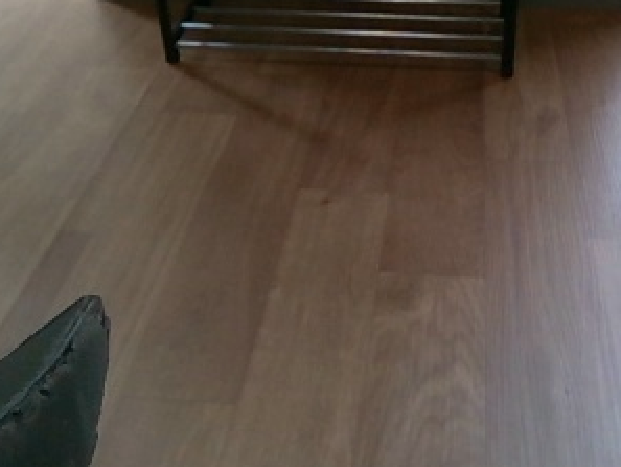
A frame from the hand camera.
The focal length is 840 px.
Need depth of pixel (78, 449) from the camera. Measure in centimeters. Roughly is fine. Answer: approximately 10 cm
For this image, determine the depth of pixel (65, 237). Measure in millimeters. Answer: approximately 943 mm
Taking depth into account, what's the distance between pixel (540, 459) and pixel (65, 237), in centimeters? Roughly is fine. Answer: approximately 55 cm
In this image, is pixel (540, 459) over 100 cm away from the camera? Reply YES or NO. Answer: NO
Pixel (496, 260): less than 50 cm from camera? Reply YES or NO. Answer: NO
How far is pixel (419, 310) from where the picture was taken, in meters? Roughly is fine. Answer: approximately 0.82 m
